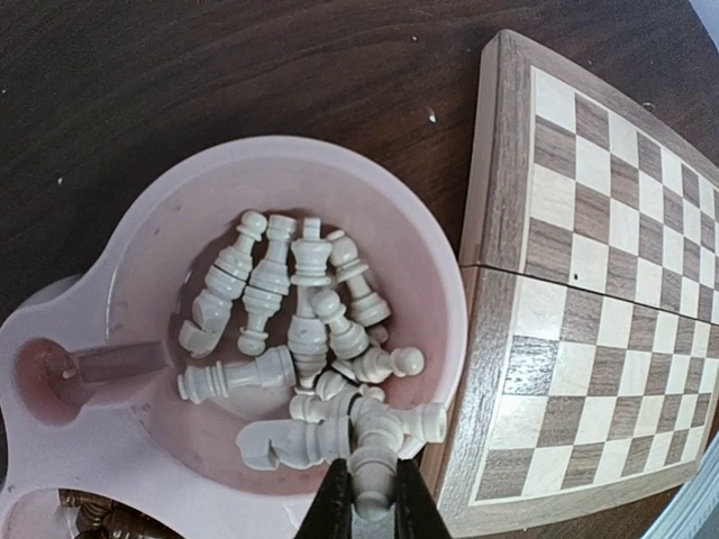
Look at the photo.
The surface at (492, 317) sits 16.9 cm from the camera.
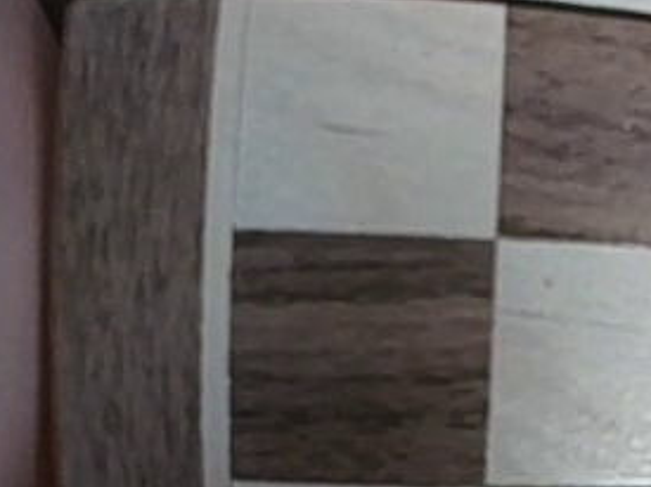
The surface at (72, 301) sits 9.4 cm from the camera.
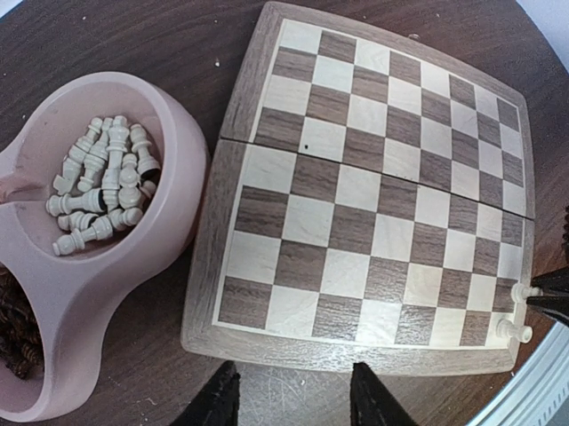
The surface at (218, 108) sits 22.1 cm from the camera.
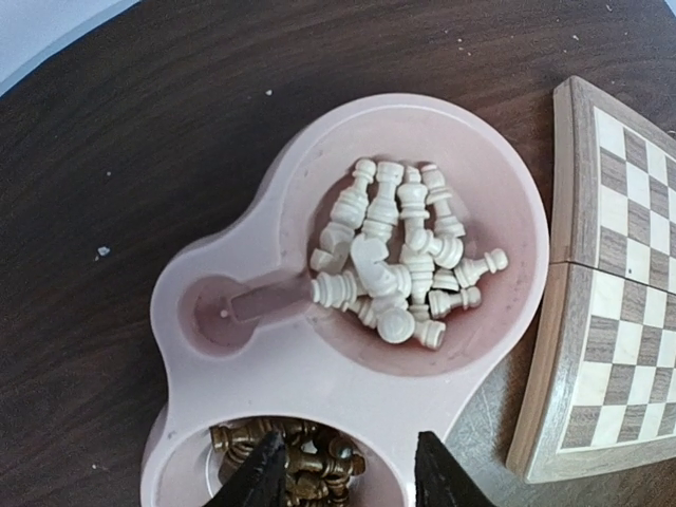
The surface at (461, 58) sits 21.5 cm from the camera.
